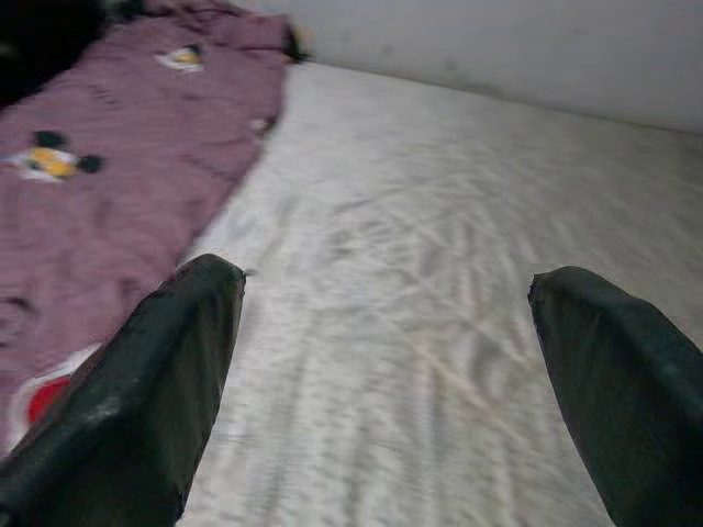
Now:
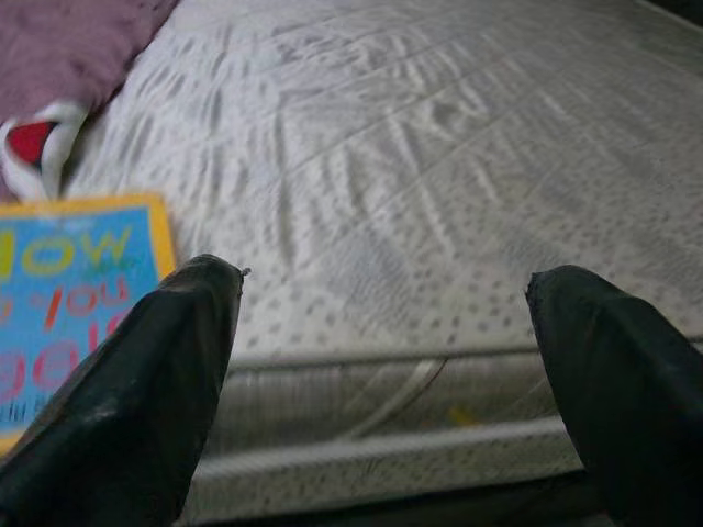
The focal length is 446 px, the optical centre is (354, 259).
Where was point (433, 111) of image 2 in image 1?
[472, 354]
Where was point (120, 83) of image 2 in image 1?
hidden
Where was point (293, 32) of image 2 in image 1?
[354, 212]
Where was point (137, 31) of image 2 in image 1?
[204, 210]
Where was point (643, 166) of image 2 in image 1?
out of view
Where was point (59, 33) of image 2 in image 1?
[129, 223]
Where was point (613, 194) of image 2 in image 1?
out of view
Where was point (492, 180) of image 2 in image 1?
[514, 486]
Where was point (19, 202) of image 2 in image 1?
hidden
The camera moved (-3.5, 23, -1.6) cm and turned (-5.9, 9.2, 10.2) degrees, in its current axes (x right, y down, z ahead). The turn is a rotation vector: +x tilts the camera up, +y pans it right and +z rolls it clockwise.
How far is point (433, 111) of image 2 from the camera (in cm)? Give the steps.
Match in image 1: (472, 354)
Lens distortion: small
With the camera's turn undone = (472, 354) rotated by (5.9, -9.2, -10.2) degrees = (407, 290)
Disparity in y = 290 - 111 = 179 px
Pixels from centre = 290 - 259 = 31 px
Depth = (focal length * move down - pixels from centre * move ahead) / disparity = (446 * 23 - 31 * (-1.6)) / 179 = (10258 - (-49.6)) / 179 = 10307.6 / 179 = 57.6 cm
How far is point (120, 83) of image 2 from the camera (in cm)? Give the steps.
Match in image 1: hidden, so can't triangulate
Depth ≈ 50.5 cm
